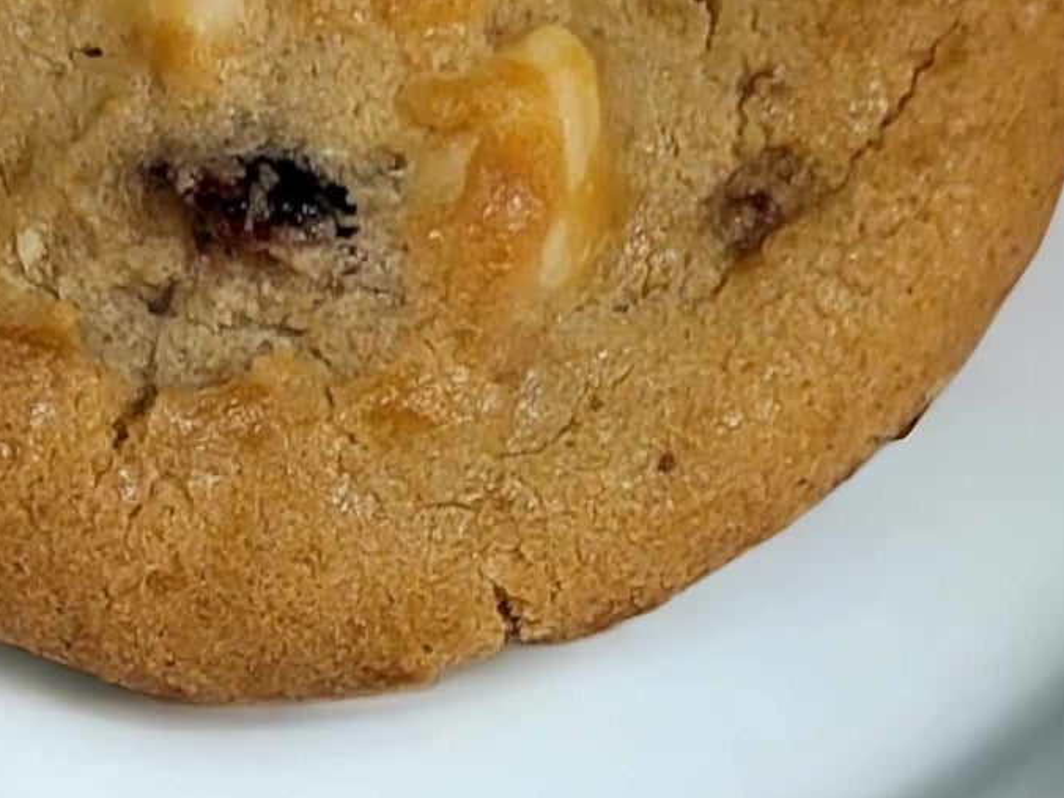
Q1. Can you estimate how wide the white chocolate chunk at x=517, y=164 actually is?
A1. 10 millimetres.

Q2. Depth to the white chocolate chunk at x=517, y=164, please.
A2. 211 millimetres.

